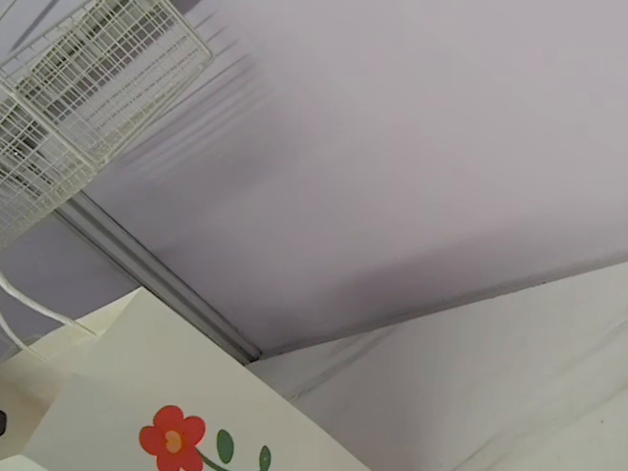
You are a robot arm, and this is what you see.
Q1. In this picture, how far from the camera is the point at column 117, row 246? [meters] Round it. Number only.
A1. 0.93

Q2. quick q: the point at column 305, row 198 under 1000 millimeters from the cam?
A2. yes

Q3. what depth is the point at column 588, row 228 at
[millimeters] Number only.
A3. 548

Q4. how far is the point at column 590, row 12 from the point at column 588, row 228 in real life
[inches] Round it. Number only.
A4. 8

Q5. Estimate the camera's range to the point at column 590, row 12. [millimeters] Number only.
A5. 424

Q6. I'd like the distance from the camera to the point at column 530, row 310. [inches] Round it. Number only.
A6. 22

